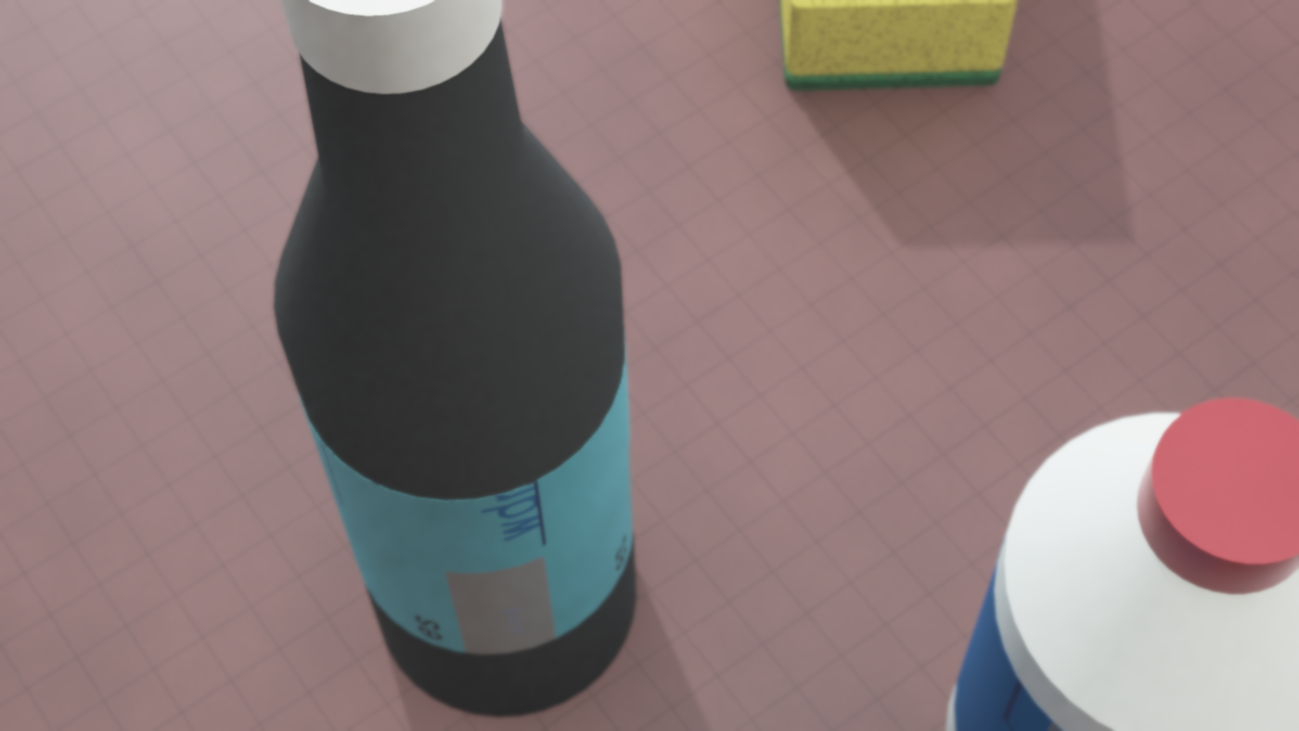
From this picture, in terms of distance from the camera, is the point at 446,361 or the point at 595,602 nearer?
the point at 446,361

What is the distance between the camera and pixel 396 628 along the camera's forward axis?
435 mm

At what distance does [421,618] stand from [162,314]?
0.14 m

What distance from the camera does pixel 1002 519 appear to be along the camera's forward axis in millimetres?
483

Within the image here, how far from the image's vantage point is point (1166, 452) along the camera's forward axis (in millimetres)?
341

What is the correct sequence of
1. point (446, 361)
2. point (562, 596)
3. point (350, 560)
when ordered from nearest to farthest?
point (446, 361) → point (562, 596) → point (350, 560)

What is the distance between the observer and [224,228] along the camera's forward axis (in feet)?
1.72

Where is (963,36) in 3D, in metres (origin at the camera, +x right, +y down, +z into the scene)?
(0.079, -0.083, 0.523)

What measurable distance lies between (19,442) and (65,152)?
0.08 meters

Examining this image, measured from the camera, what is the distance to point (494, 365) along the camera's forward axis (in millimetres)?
332

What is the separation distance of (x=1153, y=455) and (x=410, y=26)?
0.483 feet

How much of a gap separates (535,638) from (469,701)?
3.9 cm

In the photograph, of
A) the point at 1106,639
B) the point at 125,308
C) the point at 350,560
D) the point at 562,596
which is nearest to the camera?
the point at 1106,639

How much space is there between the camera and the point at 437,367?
1.082ft

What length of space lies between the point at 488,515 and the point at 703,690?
115mm

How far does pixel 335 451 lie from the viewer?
1.190 feet

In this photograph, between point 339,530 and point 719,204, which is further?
point 719,204

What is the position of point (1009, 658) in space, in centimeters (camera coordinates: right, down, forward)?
(6.7, 5.4, 38.2)

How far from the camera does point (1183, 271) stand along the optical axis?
51.5 cm

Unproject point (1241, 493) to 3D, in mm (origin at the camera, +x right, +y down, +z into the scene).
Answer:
(97, 21, 337)

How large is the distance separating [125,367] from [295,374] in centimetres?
17.0

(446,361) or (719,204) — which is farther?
(719,204)

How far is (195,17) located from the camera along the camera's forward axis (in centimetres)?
55.7
